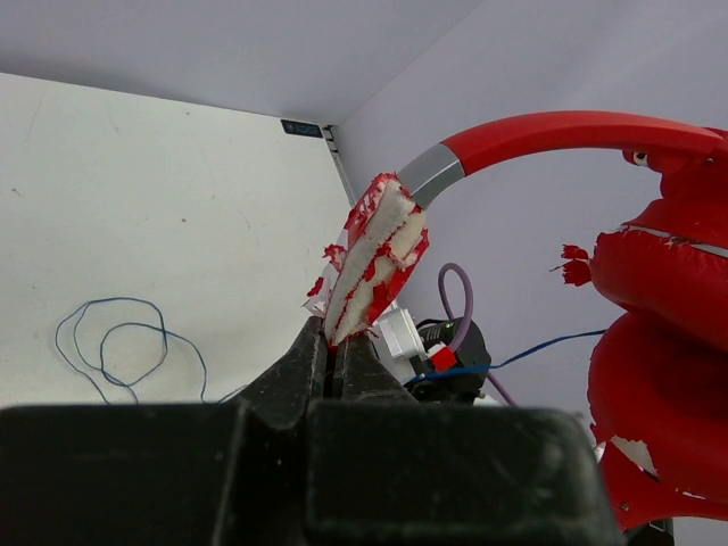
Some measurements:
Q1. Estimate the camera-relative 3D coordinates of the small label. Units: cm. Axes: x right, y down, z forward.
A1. (-12.8, -31.0, 92.6)

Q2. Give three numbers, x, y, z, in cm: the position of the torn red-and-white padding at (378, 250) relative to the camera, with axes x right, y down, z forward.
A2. (0.6, -0.7, 11.2)

